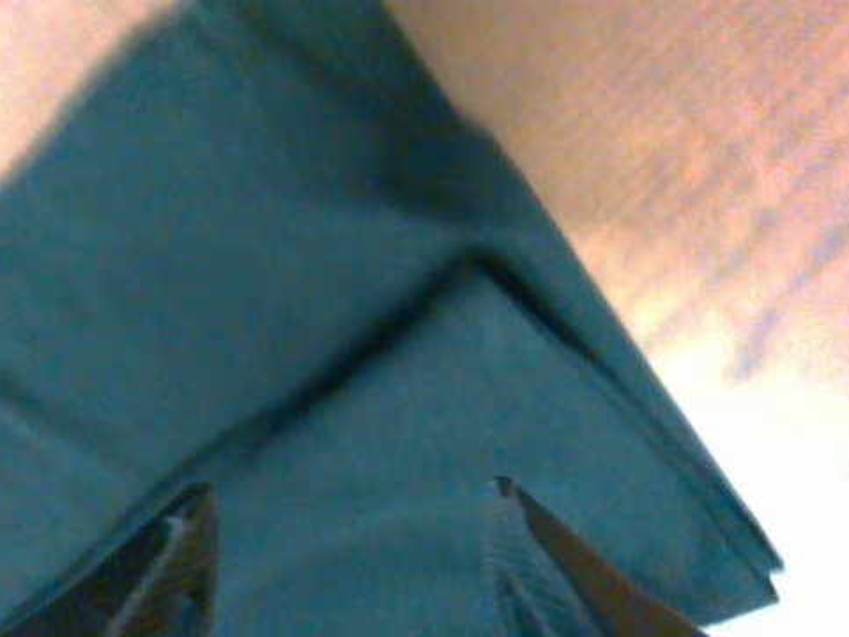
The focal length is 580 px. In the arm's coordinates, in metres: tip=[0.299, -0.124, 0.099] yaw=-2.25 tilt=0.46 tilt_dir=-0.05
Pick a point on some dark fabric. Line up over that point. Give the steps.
Dark fabric: at (168, 308)
Spot straight below the gripper: (437, 397)
Offset right in the image ≈ -0.106 m
Offset up in the image ≈ 0.029 m
Image right, in the arm's axes = (cos(yaw), sin(yaw)) = (cos(-2.25), sin(-2.25)) = (-0.628, -0.778)
Image up, in the arm's axes = (-sin(yaw), cos(yaw)) = (0.778, -0.628)
Move = offset right · image right + offset up · image up = -0.106 · (-0.628, -0.778) + 0.029 · (0.778, -0.628) = (0.089, 0.064) m
Goal = tip + move = (0.299, -0.124) + (0.089, 0.064) = (0.388, -0.060) m
Length of the move = √(0.089² + 0.064²) = 0.110 m
Already lined up (within 0.02 m)? 0.110 ≥ 0.02, so no
